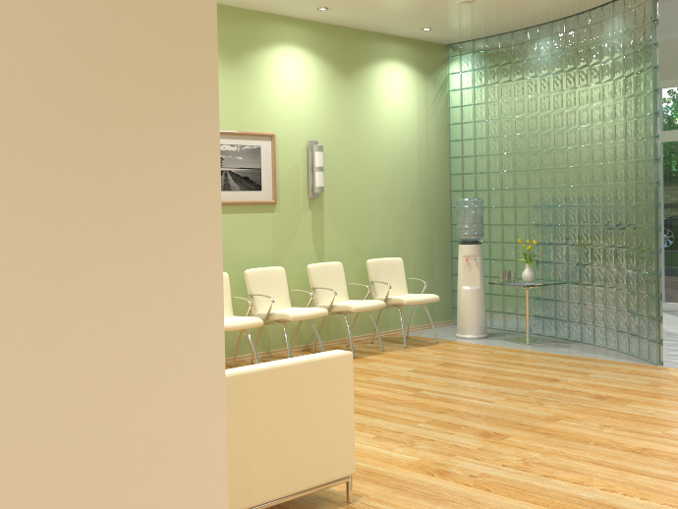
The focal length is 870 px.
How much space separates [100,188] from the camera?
2889mm

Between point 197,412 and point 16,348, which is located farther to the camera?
point 197,412

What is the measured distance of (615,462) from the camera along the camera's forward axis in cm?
481

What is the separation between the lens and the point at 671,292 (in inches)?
440

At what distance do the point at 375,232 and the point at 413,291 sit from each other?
91 centimetres

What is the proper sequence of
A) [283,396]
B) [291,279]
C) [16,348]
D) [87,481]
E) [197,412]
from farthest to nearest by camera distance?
1. [291,279]
2. [283,396]
3. [197,412]
4. [87,481]
5. [16,348]

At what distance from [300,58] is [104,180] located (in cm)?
612

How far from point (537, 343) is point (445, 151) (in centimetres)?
267

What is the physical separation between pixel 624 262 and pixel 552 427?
9.94ft

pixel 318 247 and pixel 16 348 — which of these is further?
pixel 318 247

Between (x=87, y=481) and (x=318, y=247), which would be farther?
(x=318, y=247)

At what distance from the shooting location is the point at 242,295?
27.4 ft

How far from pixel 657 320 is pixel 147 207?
226 inches

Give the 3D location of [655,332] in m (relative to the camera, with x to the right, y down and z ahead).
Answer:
(2.77, 0.68, 7.52)

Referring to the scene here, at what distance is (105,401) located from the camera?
2.93m

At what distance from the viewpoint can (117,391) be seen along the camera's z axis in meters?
2.95

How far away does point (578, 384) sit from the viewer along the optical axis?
22.5 ft

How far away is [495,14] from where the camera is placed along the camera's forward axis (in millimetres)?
8624

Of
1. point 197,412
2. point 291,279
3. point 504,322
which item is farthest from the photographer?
point 504,322

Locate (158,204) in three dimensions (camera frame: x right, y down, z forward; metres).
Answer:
(-0.62, -0.17, 3.04)

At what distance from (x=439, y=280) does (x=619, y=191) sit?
2765 mm

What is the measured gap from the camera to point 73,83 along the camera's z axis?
2.81m

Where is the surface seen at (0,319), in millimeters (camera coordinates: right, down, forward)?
(-1016, 195, 2685)
